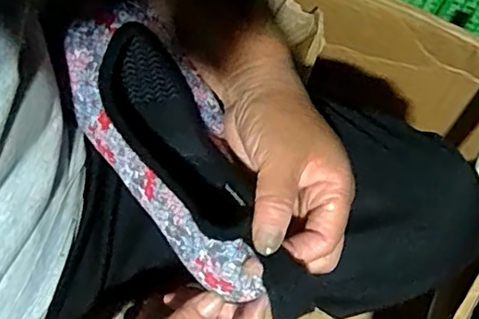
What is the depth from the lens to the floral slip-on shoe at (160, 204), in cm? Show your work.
Opposite edges: (73, 22), (265, 289)
True span across the view ~ 21.3 cm
Span in pixels = sqrt((265 - 73)**2 + (289 - 22)**2) = 329 px
Focal length ~ 570 px
Depth = focal length * true span / span in pixels = 570 * 21.3 / 329 = 36.9 cm
